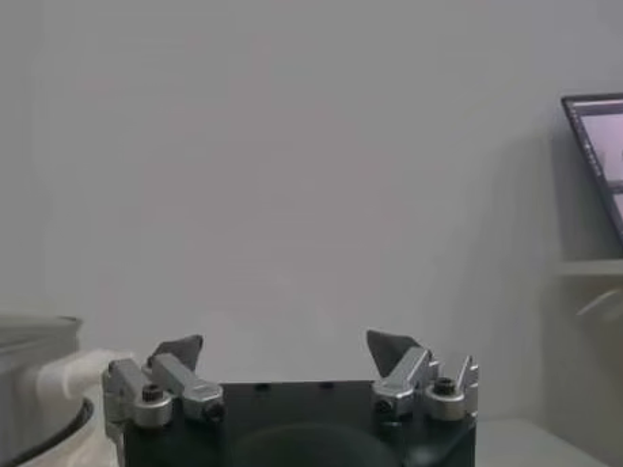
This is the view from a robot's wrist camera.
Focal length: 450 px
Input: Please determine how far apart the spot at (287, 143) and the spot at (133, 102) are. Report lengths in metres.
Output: Approximately 0.238 m.
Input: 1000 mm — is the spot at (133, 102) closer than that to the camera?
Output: Yes.
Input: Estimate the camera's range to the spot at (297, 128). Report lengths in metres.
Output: 0.691 m, roughly.
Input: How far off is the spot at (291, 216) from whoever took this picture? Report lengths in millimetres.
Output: I'd estimate 675 mm.
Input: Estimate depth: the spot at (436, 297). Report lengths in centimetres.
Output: The depth is 70.7 cm.
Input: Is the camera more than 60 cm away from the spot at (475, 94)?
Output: Yes.
